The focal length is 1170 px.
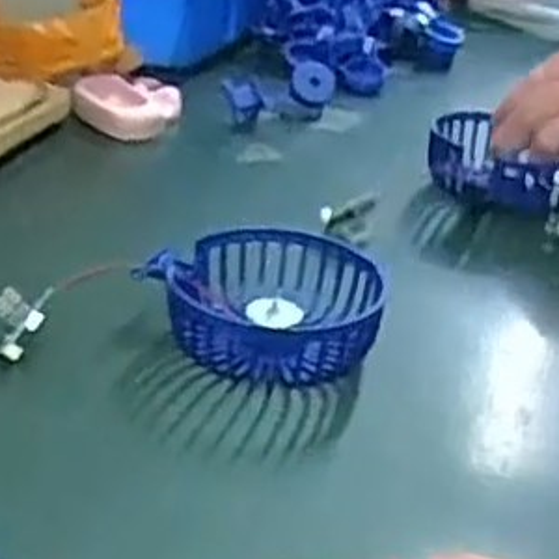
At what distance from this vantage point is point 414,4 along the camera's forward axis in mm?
880

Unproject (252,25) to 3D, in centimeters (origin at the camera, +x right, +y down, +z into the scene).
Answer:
(-1.9, -17.9, 82.4)

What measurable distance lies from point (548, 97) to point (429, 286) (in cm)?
12.2

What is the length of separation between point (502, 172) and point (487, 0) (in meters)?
0.415

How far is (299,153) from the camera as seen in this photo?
2.351 feet

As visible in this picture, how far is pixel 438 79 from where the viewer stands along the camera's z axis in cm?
85.4

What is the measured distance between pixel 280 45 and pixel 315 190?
0.165 metres

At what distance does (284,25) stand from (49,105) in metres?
0.233

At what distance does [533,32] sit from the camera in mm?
1034

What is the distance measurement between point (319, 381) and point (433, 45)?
1.521 ft

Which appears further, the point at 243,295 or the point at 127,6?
the point at 127,6

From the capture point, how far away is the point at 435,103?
84.7 centimetres

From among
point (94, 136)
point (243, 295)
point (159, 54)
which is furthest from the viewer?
point (159, 54)

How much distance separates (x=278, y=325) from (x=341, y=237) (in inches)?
4.90

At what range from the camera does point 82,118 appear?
68.5 cm

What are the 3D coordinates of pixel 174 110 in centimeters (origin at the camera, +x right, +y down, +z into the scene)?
(-6.4, -10.2, 71.2)

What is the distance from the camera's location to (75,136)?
0.684 m

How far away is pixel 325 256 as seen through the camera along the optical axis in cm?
51.8

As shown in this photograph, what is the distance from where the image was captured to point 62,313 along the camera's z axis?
47.5 centimetres

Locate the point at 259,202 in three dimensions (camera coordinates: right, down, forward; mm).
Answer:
(-12, -46, 699)

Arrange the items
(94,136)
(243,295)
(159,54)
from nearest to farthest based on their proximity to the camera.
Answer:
(243,295) → (94,136) → (159,54)
